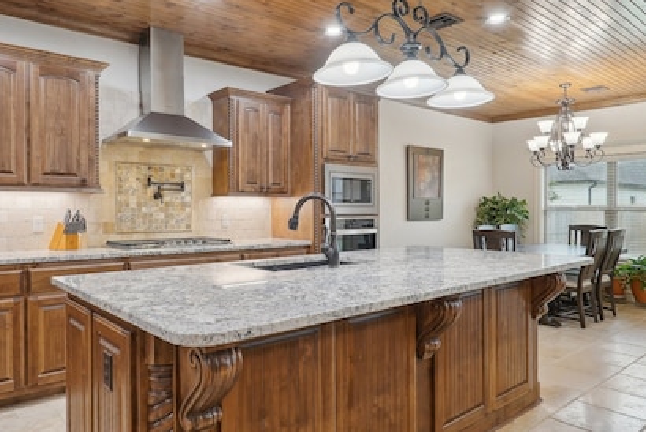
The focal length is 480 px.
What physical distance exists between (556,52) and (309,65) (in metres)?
2.44

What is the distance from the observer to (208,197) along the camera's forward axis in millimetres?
4645

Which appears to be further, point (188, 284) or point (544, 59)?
point (544, 59)

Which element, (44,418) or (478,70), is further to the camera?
(478,70)

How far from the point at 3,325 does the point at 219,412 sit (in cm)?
228

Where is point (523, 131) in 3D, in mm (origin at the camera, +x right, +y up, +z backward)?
(3151, 1334, -7790)

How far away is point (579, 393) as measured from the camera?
3.40 m

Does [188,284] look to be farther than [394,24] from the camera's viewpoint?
No

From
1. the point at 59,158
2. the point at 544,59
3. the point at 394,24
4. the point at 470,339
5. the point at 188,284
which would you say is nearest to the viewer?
the point at 188,284

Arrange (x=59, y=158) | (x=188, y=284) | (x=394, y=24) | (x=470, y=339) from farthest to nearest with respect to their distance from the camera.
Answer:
(x=394, y=24)
(x=59, y=158)
(x=470, y=339)
(x=188, y=284)

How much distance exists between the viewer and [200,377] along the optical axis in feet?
4.34

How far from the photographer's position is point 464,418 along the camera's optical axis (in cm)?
253

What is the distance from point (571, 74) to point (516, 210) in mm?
2281

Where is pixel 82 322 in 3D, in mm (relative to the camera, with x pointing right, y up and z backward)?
(-948, -419, -1818)

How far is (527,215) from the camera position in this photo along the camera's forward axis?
7.38 m

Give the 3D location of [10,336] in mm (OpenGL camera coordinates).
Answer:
(-2022, -779, -2949)

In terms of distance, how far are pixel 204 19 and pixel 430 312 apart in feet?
9.69

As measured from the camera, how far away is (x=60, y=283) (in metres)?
1.94

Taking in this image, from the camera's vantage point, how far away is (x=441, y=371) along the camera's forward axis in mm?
2369

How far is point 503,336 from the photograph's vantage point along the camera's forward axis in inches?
110

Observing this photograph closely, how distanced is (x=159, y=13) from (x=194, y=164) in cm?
141

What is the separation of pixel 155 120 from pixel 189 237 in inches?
46.5

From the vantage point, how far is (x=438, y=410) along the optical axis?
2367 millimetres
